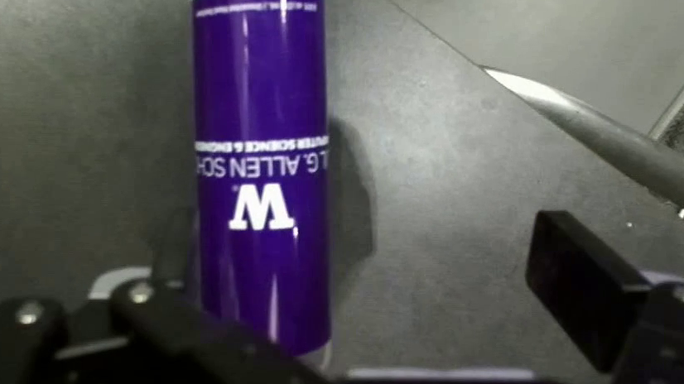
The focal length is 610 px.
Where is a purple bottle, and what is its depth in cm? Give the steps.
Location: (262, 157)
Endpoints: (195, 158), (328, 154)
Size in pixels = √((328 − 195)² + (158 − 154)²) = 133 px
Physical size ≈ 4.4 cm
Depth = focal length × physical size / size in pixels = 610 × 4.4 / 133 = 20.2 cm
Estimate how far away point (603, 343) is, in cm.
12.9
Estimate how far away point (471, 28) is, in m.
1.102
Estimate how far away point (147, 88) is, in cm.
23.9
